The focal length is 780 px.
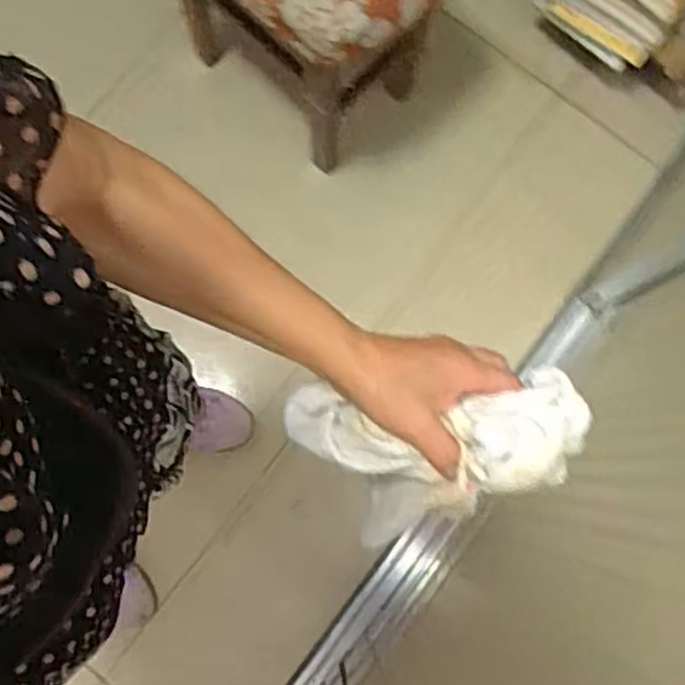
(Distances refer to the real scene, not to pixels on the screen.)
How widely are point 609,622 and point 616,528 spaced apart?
13.9 centimetres

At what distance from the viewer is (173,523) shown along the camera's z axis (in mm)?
1223

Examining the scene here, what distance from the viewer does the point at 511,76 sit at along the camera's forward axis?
1.369 meters

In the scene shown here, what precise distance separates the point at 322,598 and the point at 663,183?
860 millimetres

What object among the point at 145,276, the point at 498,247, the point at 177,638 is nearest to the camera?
the point at 145,276

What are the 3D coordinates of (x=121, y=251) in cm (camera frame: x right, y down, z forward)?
(-11.4, -4.7, 40.2)

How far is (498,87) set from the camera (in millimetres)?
1367

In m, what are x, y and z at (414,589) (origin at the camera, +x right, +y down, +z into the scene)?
(0.105, 0.362, 1.149)

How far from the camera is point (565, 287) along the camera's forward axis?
1.315 metres

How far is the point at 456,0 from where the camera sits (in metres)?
1.317

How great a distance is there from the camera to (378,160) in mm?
1348

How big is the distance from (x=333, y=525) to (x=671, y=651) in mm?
513

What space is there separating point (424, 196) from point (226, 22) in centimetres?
42.4

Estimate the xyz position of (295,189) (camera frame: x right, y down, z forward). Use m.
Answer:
(-0.083, -0.272, 1.390)

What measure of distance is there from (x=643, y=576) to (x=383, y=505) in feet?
2.540

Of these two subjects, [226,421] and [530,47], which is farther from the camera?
[530,47]

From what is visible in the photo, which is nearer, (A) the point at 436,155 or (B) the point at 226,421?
(B) the point at 226,421

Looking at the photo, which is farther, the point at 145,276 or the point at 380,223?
the point at 380,223

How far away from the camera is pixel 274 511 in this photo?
1.230 metres

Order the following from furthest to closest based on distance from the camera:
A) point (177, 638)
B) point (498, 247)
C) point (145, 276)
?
point (498, 247)
point (177, 638)
point (145, 276)

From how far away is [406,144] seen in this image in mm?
1340

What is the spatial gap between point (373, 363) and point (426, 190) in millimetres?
939

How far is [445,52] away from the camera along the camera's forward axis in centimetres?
133.7
